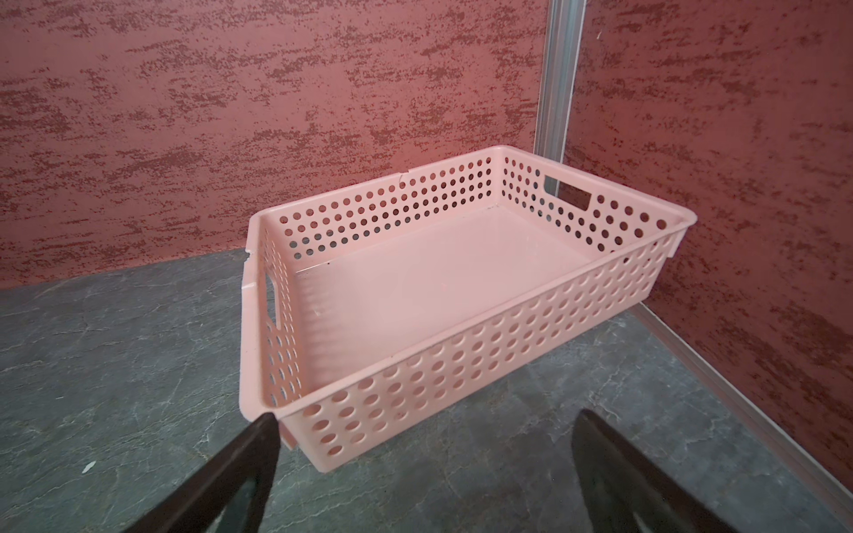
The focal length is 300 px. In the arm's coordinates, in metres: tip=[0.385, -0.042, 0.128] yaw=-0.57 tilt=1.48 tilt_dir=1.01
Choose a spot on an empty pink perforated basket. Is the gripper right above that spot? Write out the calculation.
Empty pink perforated basket: pixel (415, 383)
Going straight down, the gripper lands: below the image
Error right in the image ≈ -0.009 m
Error up in the image ≈ 0.064 m
Image right, in the arm's axes = (cos(yaw), sin(yaw)) = (cos(-0.57), sin(-0.57)) = (0.842, -0.540)
Image up, in the arm's axes = (-sin(yaw), cos(yaw)) = (0.540, 0.842)
Move = error right * image right + error up * image up = -0.009 * (0.842, -0.540) + 0.064 * (0.540, 0.842) = (0.027, 0.059) m
New position = tip + move = (0.385, -0.042) + (0.027, 0.059) = (0.412, 0.017) m
Distance to move = sqrt(0.027^2 + 0.059^2) = 0.065 m
Lined up (within 0.02 m)? 0.065 >= 0.02, so no
